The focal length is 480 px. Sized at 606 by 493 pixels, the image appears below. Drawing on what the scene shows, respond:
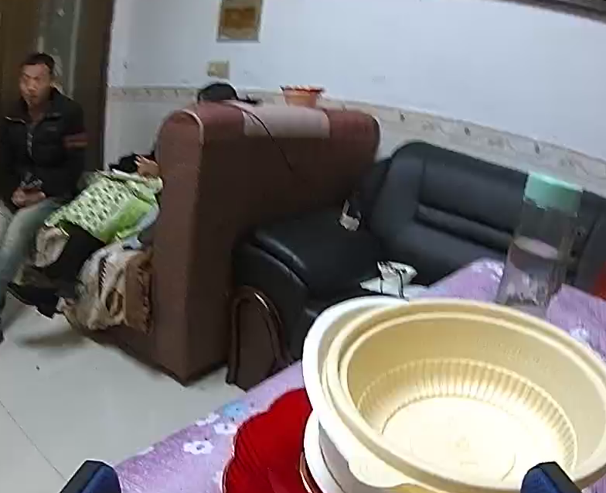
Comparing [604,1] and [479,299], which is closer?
[479,299]

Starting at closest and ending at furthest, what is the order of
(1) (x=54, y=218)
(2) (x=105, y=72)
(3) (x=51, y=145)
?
(1) (x=54, y=218) → (3) (x=51, y=145) → (2) (x=105, y=72)

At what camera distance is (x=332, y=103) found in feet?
7.134

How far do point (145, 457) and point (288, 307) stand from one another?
1133mm

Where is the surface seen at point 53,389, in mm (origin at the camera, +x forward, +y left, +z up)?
(1449, 882, -467)

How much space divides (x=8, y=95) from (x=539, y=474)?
10.502 feet

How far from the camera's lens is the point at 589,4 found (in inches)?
55.66

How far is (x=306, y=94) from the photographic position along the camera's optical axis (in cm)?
164.7

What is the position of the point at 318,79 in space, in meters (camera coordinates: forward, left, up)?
(2.191, -0.066, 0.806)

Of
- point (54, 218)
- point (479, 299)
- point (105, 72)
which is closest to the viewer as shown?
point (479, 299)

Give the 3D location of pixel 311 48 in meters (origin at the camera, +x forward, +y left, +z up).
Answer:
(2.175, -0.032, 0.967)

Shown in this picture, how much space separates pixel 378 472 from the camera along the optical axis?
149 millimetres

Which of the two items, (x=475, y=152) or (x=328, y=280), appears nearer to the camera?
(x=328, y=280)

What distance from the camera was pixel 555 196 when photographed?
17.97 inches

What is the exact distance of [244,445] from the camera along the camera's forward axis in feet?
0.877

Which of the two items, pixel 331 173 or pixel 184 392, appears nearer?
pixel 184 392

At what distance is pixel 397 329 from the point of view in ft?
0.830

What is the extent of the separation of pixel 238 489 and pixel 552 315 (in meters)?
0.565

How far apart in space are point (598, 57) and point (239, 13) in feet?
5.865

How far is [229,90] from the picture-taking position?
7.291 feet

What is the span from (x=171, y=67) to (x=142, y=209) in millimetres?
1387

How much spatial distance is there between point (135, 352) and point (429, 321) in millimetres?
1650

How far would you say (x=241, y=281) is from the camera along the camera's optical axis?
1527 mm
